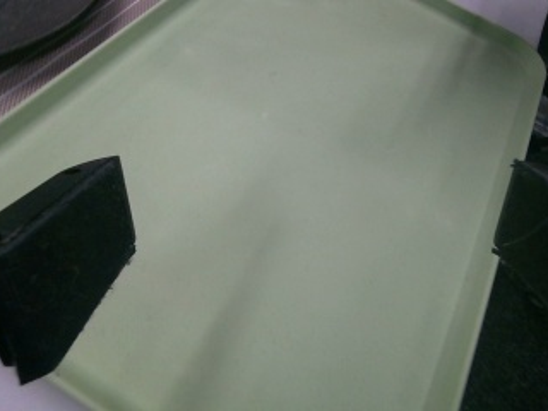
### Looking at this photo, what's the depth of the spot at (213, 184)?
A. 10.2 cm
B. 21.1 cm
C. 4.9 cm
B. 21.1 cm

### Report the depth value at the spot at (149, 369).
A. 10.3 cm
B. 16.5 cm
B. 16.5 cm

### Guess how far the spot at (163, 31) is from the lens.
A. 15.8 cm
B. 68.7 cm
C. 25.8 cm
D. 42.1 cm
C. 25.8 cm

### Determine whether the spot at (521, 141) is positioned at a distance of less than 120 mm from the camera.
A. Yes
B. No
B. No

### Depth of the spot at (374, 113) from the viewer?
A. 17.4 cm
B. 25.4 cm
B. 25.4 cm

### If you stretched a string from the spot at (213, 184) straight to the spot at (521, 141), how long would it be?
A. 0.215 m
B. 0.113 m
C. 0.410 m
A. 0.215 m

